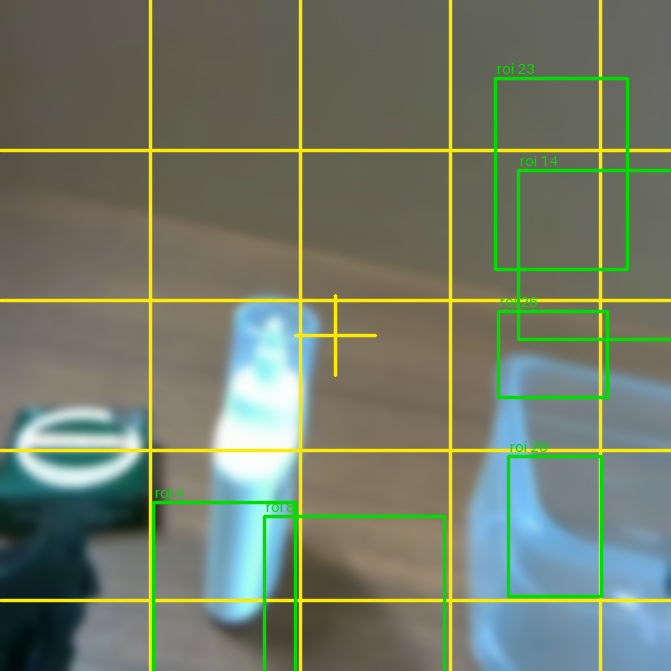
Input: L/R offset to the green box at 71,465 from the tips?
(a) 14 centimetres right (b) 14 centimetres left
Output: (b) 14 centimetres left
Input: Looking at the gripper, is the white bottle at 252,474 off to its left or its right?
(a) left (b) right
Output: (a) left
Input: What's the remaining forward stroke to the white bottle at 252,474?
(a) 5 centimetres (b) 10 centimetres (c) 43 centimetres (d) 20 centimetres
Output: (b) 10 centimetres
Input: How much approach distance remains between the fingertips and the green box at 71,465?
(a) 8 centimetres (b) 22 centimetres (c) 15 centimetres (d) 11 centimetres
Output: (c) 15 centimetres
